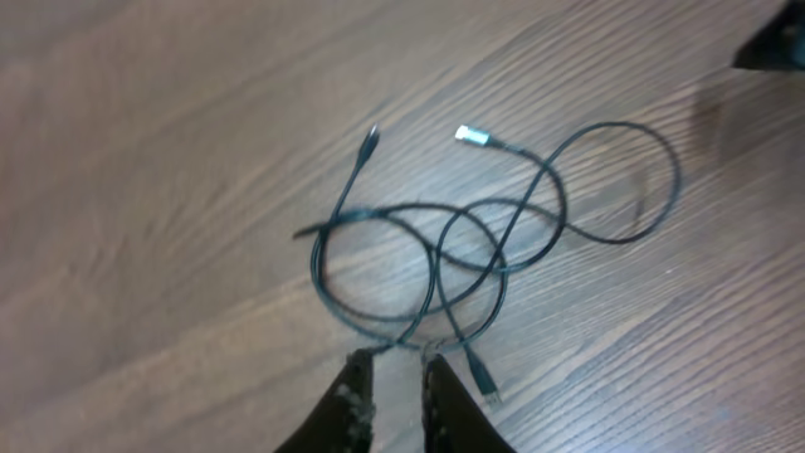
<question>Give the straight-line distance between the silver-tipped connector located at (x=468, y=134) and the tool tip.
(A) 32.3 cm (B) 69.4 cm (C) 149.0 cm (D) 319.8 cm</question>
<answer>A</answer>
